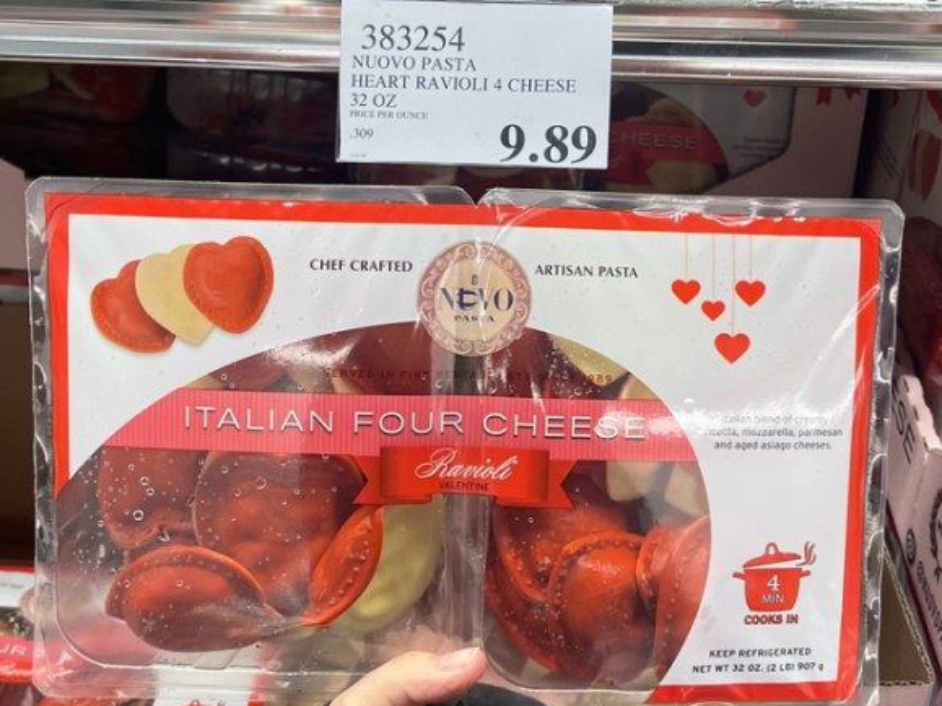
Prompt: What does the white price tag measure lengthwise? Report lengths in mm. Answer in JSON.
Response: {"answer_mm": 115}

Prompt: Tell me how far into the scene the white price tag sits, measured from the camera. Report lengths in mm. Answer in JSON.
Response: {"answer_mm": 660}

